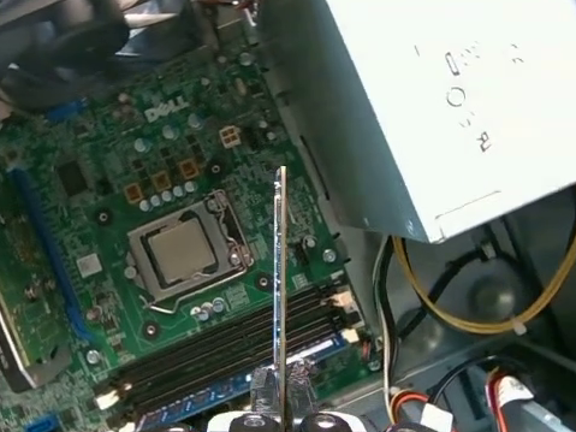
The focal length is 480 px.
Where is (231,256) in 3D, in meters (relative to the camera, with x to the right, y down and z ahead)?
(-0.035, 0.025, 0.292)

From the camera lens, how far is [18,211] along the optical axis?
0.26 metres

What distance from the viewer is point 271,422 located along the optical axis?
0.408ft

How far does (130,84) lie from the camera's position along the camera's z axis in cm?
28.6

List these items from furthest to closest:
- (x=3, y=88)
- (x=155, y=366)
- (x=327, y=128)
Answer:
(x=155, y=366)
(x=327, y=128)
(x=3, y=88)

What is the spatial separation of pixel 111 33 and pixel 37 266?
14.2cm

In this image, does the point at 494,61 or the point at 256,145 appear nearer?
the point at 494,61

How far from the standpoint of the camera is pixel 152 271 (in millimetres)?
284

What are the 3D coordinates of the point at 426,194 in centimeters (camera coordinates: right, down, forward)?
(4.4, -0.7, 15.8)

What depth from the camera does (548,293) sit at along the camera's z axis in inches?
9.30

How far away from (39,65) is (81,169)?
9.8 cm

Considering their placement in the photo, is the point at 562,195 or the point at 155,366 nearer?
the point at 562,195

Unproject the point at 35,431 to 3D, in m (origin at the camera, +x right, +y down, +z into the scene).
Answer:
(-0.152, 0.130, 0.277)

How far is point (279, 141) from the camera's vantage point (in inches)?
11.66

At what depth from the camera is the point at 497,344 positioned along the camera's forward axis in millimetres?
315

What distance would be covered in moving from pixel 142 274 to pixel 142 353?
0.161 ft

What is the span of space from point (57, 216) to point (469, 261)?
0.26 m

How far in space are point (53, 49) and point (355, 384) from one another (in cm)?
25.9

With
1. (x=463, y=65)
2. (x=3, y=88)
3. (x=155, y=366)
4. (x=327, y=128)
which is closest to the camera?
(x=463, y=65)

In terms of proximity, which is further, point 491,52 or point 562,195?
point 562,195

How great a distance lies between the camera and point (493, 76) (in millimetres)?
159

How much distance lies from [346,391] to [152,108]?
0.715 ft

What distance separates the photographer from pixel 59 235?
0.931 ft
